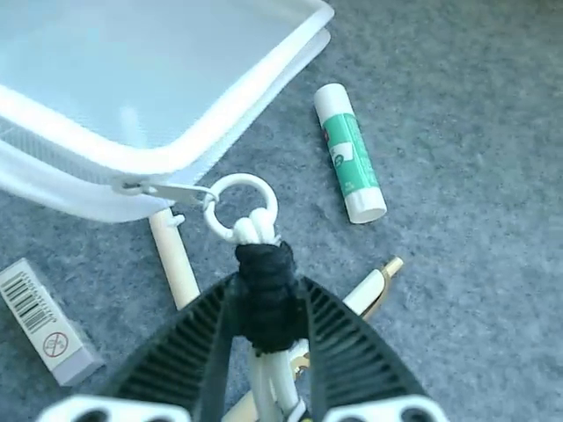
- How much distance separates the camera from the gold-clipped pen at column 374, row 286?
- 19.9 centimetres
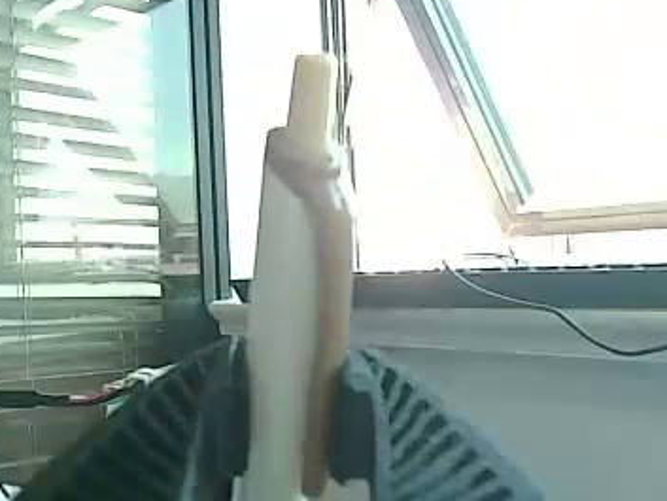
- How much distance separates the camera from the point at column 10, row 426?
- 72.3 centimetres
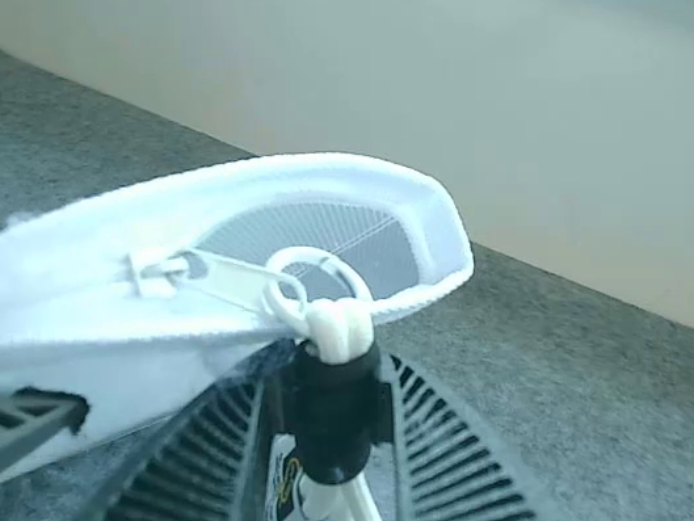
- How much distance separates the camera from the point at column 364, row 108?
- 50.5 centimetres
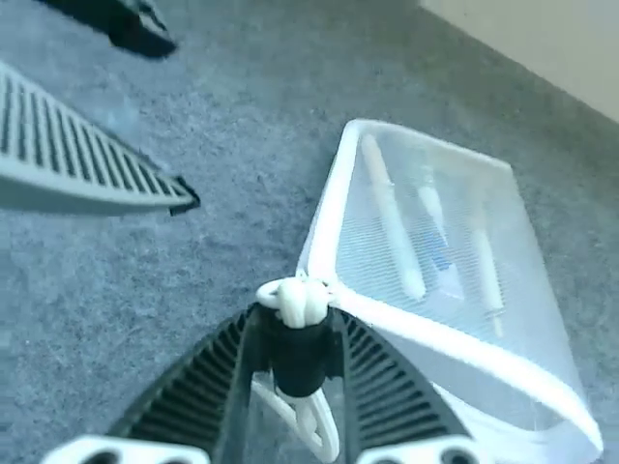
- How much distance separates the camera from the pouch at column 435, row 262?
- 28.3 centimetres
